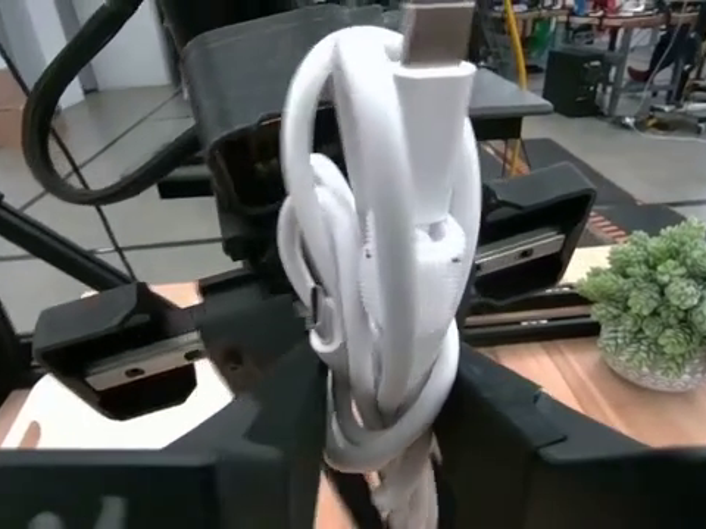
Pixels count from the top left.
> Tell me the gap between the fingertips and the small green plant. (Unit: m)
0.348m
